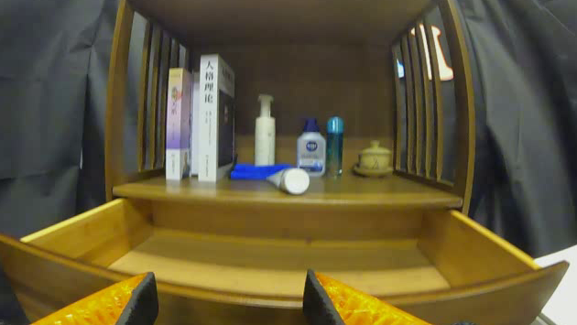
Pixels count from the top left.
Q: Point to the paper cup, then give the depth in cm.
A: Not found.
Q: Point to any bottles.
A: (311, 147)
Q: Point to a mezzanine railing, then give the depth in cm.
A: No mezzanine railing visible.
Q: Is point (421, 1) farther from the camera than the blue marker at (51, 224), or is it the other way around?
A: Blue marker not visible.
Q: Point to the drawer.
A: (277, 266)
